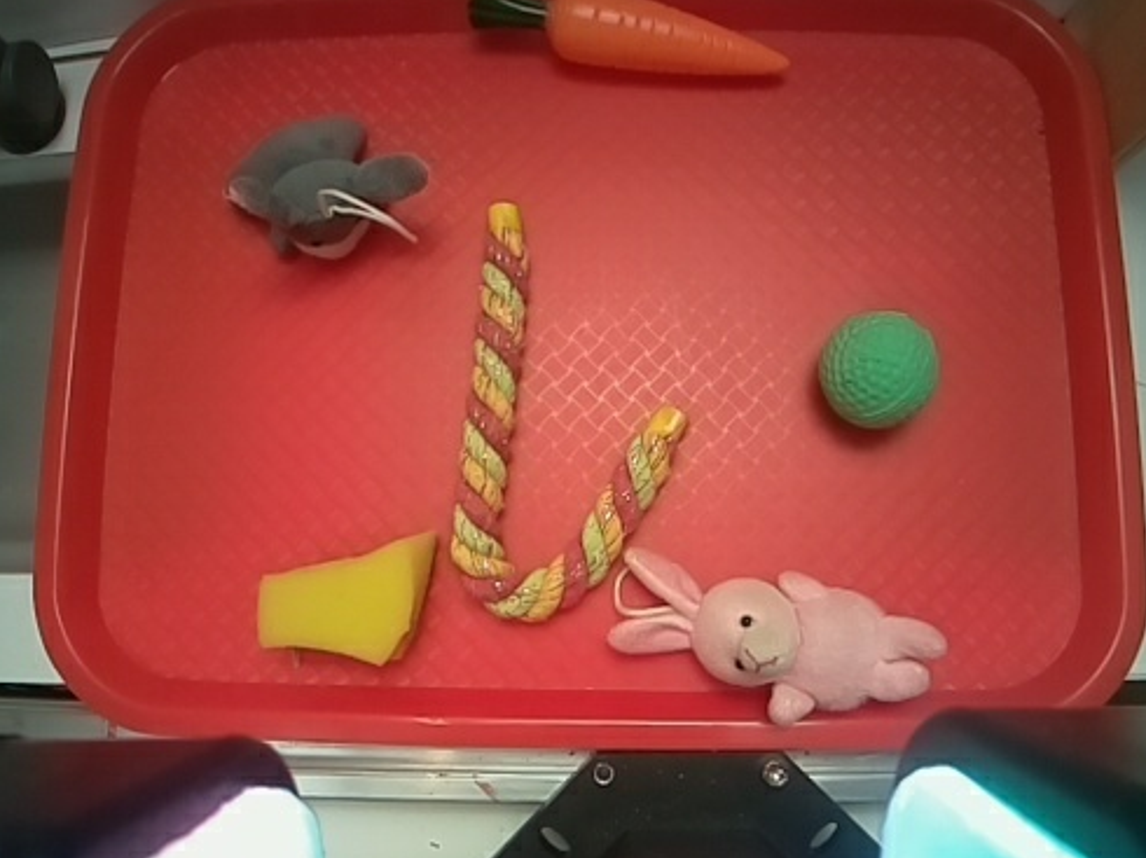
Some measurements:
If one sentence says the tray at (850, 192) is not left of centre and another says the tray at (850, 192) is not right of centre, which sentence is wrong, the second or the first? the second
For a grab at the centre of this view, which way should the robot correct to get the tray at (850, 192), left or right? right
